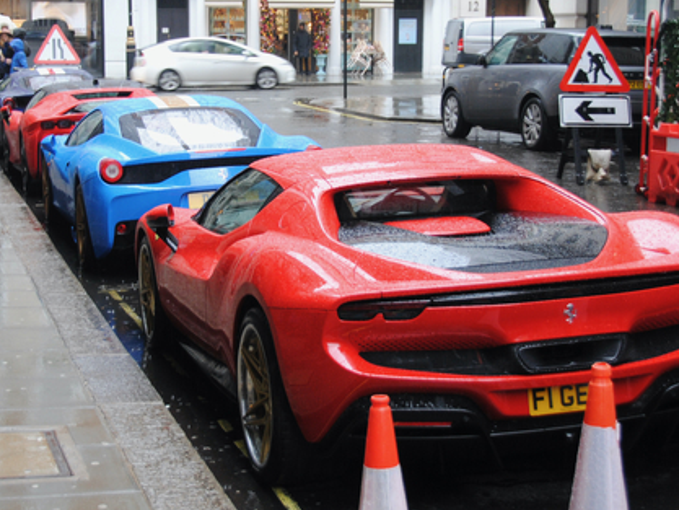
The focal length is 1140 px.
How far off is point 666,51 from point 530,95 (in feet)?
14.4

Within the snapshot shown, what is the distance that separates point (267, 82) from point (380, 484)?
30.5m

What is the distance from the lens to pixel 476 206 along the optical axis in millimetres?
5235

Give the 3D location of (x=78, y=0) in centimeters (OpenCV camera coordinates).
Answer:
(-929, -906, 3999)

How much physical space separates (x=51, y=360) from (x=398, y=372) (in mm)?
2607

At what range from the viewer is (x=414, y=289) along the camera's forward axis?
12.5 feet

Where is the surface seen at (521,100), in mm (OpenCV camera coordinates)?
(2630, -2234, 16459)

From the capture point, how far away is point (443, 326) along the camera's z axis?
3823 millimetres

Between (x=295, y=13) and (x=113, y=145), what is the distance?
121ft

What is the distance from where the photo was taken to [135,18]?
42.6 metres

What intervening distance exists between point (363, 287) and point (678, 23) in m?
9.08

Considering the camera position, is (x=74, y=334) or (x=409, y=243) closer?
(x=409, y=243)

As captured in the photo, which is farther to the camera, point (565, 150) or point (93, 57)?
point (93, 57)

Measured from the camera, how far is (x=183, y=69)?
31.8 m

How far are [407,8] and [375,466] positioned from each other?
43667mm

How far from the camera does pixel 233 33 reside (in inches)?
1737

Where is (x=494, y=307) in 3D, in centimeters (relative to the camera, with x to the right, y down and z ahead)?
(52, 17, 384)

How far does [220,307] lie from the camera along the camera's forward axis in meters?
4.83

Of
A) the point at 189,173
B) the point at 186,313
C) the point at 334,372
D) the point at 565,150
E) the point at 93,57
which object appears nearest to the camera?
the point at 334,372

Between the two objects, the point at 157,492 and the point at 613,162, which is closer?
the point at 157,492

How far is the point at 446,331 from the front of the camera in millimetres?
3828

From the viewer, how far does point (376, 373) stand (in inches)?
149

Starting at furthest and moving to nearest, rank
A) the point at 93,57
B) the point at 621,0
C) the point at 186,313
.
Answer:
the point at 93,57 → the point at 621,0 → the point at 186,313
